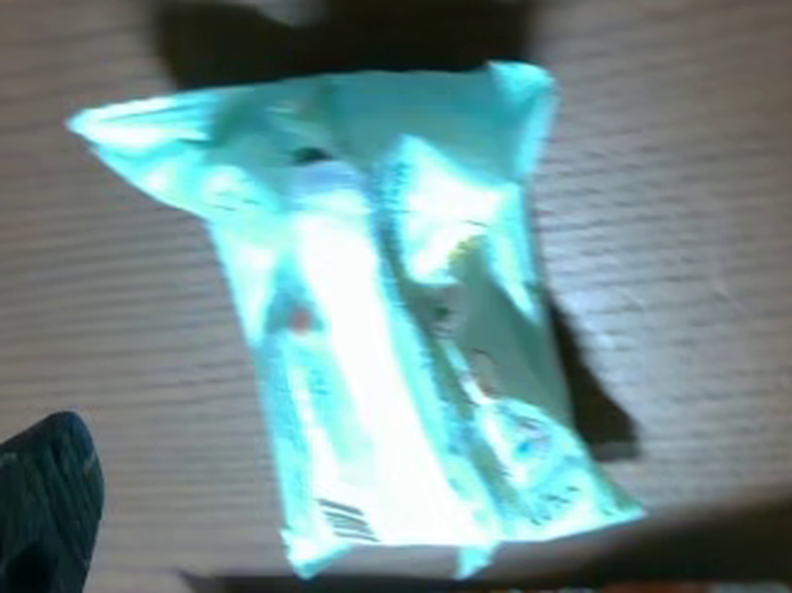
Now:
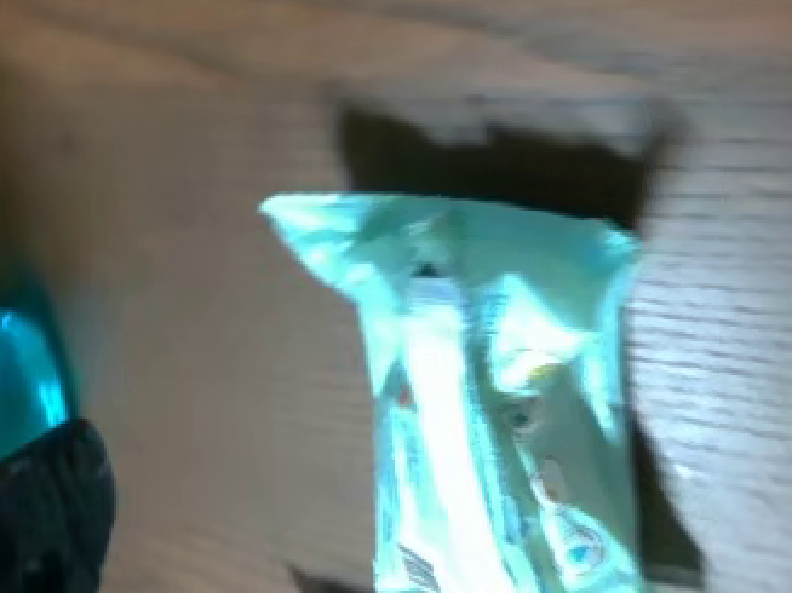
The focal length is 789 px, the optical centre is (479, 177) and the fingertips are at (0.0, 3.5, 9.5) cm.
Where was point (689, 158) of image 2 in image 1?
out of view
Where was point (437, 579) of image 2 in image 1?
[370, 524]
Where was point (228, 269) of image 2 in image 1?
[31, 238]
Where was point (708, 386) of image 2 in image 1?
[621, 241]
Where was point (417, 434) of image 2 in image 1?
[326, 358]
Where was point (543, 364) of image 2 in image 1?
[460, 240]
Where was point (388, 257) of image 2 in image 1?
[254, 155]
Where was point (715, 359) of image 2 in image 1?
[625, 210]
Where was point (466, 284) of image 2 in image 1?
[360, 160]
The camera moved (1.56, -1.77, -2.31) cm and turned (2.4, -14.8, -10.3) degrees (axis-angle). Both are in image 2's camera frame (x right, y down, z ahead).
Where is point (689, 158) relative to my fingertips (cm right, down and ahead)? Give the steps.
In image 1: out of view, so can't triangulate
Depth by eye: about 15.8 cm
Right of the camera = (x - centre x) * depth / focal length = (689 - 479) * 15.8 / 789 = 4.2 cm
Down from the camera = (y - centre y) * depth / focal length = (158 - 177) * 15.8 / 789 = -0.4 cm
Offset = (right, down, depth) - fingertips = (4.2, -0.4, 15.8) - (0.0, 3.5, 9.5) = (4.2, -3.9, 6.3) cm
If I closed now, would that point be between the fingertips? no
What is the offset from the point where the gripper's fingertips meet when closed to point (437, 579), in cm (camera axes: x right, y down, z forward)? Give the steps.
In image 1: (370, 524)
Lens distortion: small
Corrected for the turn = (370, 524) rotated by (-2.4, 14.8, 10.3) degrees = (510, 552)
Shift in x = 510 - 437 = 73 px
Pixels from centre = 510 - 479 = 31 px
Depth = (focal length * move right - pixels from centre * move ahead) / shift = (789 * 1.56 - 31 * (-2.31)) / 73 = (1230.84 - (-71.61)) / 73 = 1302.45 / 73 = 17.8 cm
Right of the camera = (x - centre x) * depth / focal length = (437 - 479) * 17.8 / 789 = -0.9 cm
Down from the camera = (y - centre y) * depth / focal length = (579 - 177) * 17.8 / 789 = 9.1 cm
Offset = (right, down, depth) - fingertips = (-0.9, 9.1, 17.8) - (0.0, 3.5, 9.5) = (-0.9, 5.6, 8.3) cm
If I closed now, would that point be between the fingertips? no
